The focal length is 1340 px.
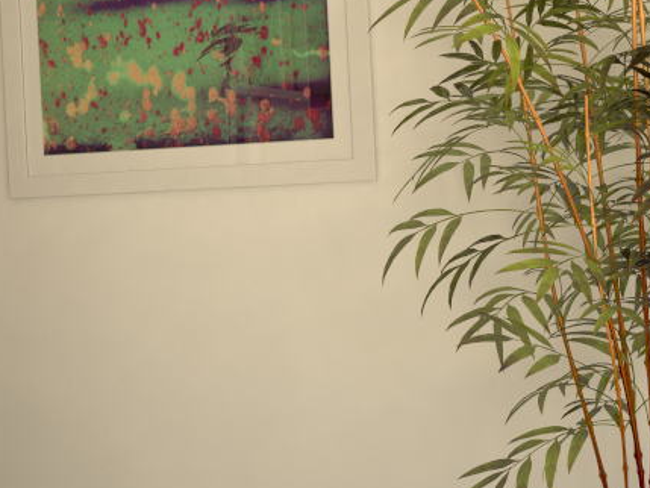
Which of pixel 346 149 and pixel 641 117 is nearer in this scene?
pixel 641 117

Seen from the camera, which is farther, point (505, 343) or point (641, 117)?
point (505, 343)

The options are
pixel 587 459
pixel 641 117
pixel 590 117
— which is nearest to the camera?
pixel 641 117

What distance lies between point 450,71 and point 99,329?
0.93 m

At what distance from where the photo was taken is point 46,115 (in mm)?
2895

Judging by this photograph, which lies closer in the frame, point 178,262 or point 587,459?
point 587,459

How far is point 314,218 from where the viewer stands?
2.72 m

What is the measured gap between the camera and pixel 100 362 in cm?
290

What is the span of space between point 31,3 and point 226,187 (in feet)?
1.95

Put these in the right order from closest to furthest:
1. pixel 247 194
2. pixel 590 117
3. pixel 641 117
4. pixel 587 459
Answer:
pixel 641 117, pixel 590 117, pixel 587 459, pixel 247 194

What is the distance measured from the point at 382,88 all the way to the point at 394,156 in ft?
0.45

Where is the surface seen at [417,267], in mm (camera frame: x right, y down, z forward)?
(149, 37, 2157)

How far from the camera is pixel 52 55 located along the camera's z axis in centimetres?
288

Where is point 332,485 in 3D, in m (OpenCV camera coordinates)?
(0.02, 0.49, 2.74)

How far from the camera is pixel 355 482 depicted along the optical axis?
8.95 ft

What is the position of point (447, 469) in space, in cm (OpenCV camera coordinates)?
(24, 44, 266)

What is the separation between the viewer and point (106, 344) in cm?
289

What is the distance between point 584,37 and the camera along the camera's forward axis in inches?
83.4

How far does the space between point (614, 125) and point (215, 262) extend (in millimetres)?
1037

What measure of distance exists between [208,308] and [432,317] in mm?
479

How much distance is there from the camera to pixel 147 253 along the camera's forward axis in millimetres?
2849

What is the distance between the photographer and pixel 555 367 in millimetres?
2576

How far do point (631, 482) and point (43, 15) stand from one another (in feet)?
5.06
